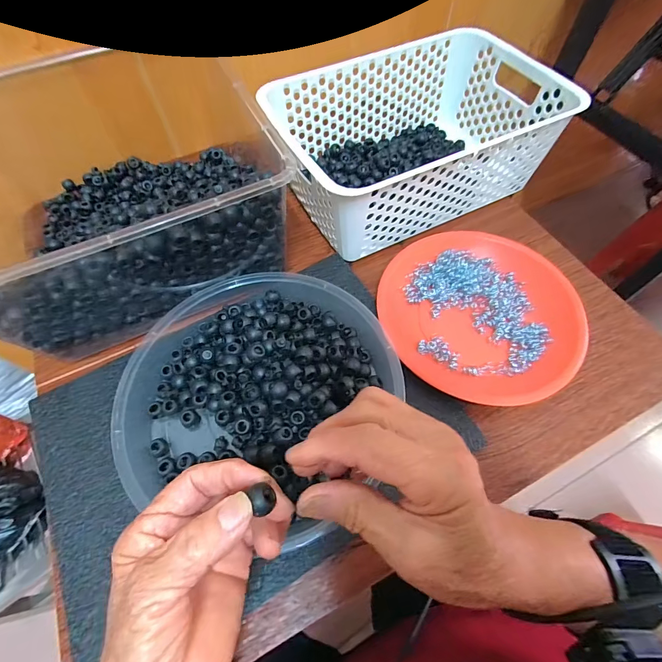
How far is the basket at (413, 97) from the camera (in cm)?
42.5
